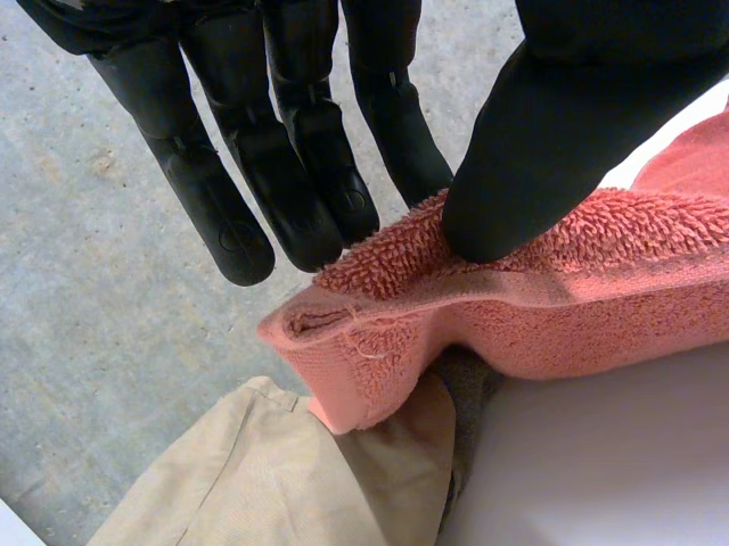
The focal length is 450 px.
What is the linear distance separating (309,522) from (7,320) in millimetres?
484

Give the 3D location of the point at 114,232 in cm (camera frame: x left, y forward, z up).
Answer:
(31.2, 55.2, 5.5)

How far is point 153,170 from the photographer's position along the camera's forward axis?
56.3 centimetres

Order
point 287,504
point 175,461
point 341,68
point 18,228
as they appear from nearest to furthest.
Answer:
point 287,504 < point 175,461 < point 18,228 < point 341,68

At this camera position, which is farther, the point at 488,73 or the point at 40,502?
the point at 488,73

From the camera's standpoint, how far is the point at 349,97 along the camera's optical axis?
0.63m

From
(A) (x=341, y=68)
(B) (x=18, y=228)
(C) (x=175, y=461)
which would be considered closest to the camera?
(C) (x=175, y=461)

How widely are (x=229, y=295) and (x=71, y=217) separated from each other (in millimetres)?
209

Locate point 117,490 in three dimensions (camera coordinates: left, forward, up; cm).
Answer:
(31.1, 55.6, -26.9)

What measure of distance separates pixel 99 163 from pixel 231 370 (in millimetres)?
308

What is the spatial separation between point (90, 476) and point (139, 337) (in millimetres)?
180

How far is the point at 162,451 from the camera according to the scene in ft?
1.87

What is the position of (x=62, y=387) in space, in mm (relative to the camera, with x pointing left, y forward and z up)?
(369, 539, -135)

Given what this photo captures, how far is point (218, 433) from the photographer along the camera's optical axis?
1.321ft

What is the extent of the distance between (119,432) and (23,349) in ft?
0.49

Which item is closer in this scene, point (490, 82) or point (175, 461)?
point (175, 461)

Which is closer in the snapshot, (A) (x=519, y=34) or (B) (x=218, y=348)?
(B) (x=218, y=348)

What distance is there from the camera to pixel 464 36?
0.68 meters

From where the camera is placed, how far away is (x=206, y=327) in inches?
22.97

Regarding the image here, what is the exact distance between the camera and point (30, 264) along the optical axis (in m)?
0.53

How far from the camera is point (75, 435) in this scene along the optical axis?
21.39 inches

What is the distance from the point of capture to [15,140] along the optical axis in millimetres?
523

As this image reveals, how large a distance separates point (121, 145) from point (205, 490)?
0.44 metres
